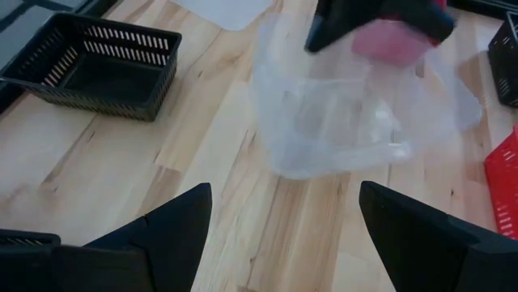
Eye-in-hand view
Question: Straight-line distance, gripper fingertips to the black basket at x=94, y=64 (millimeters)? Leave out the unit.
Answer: 349

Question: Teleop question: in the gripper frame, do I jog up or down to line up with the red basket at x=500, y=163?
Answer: down

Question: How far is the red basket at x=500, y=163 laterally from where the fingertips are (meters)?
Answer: 0.267 to the right

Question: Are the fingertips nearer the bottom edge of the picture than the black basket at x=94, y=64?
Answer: yes

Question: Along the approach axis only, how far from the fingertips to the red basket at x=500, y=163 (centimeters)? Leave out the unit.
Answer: 18.3

